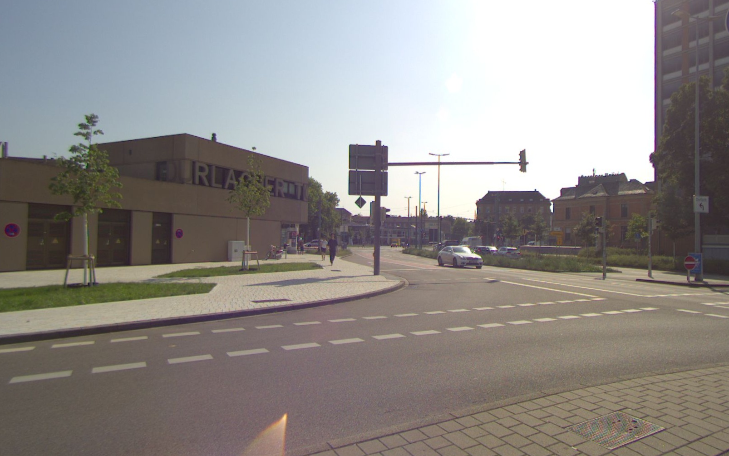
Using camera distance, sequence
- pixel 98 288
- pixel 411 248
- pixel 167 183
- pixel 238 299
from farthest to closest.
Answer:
pixel 411 248
pixel 167 183
pixel 98 288
pixel 238 299

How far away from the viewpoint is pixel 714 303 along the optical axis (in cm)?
1065

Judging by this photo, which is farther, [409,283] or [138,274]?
[138,274]

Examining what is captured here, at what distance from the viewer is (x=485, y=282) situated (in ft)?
51.8

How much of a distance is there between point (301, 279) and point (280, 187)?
20.2m

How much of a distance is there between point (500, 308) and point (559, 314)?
119 cm

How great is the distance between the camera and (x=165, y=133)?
28035 mm

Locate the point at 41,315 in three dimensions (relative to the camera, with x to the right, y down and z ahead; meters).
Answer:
(-5.89, 1.54, 8.49)

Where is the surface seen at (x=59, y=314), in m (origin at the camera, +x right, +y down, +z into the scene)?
(-5.64, 1.53, 8.59)

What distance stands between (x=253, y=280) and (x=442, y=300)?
773cm

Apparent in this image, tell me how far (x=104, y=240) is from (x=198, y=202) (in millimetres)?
6050

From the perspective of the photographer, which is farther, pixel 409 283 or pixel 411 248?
pixel 411 248

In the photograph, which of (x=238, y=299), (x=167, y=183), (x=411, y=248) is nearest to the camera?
(x=238, y=299)

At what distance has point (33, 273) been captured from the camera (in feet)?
59.8

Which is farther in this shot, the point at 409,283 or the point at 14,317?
the point at 409,283

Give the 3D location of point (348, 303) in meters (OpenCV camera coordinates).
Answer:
(-0.36, 1.72, 10.62)

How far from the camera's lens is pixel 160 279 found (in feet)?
54.7

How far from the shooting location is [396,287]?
1414cm

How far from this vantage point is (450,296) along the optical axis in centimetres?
1154

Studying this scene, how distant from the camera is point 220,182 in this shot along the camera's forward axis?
30.3 metres

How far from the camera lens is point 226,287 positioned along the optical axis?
14.0 m

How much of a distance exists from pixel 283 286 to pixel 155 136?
62.8 feet

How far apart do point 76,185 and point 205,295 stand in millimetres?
7514
